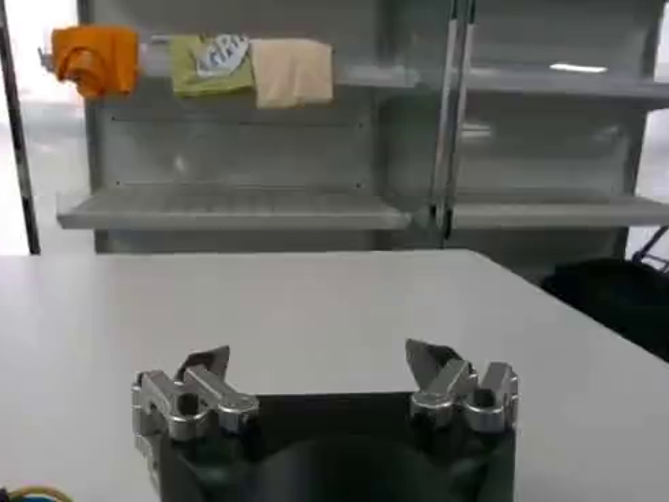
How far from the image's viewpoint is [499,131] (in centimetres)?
162.0

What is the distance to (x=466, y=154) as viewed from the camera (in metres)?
1.61

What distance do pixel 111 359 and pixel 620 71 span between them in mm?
1933

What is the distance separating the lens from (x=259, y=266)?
58.7cm

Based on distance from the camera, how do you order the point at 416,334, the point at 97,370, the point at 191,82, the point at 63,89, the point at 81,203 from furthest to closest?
the point at 63,89 > the point at 81,203 > the point at 191,82 > the point at 416,334 > the point at 97,370

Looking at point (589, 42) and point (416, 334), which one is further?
point (589, 42)

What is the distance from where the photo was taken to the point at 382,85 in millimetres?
1160

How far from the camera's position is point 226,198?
1.32 m

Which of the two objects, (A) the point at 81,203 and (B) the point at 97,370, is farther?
(A) the point at 81,203

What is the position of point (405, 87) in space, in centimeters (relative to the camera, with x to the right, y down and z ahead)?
(18.0, -41.5, 117.2)

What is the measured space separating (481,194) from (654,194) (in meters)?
0.74

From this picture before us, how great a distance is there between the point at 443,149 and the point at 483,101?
1.944 ft

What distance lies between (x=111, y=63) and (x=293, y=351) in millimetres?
933

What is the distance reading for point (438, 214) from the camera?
1.14 metres

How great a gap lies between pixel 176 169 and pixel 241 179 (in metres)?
0.21

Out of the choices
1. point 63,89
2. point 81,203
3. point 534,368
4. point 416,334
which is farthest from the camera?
point 63,89

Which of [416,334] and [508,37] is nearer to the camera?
[416,334]

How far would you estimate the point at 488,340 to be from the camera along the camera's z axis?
1.375ft

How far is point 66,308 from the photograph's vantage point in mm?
432

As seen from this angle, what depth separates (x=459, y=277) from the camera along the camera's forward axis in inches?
22.95

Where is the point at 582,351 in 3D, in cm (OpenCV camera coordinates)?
(21.9, 8.9, 40.7)

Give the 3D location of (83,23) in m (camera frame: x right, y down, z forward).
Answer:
(-0.754, -0.680, 1.317)

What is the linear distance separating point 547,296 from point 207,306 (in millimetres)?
383
